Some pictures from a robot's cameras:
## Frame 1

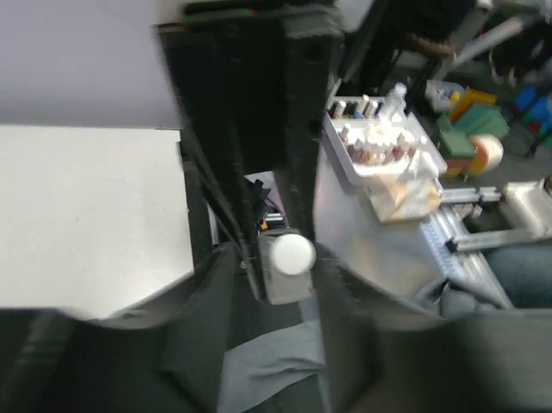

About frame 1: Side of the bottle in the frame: right.
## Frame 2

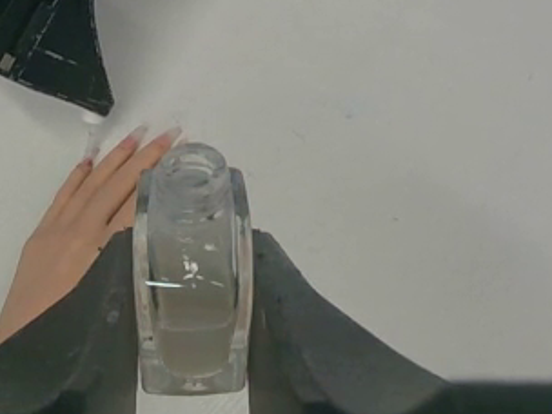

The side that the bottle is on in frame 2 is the left.
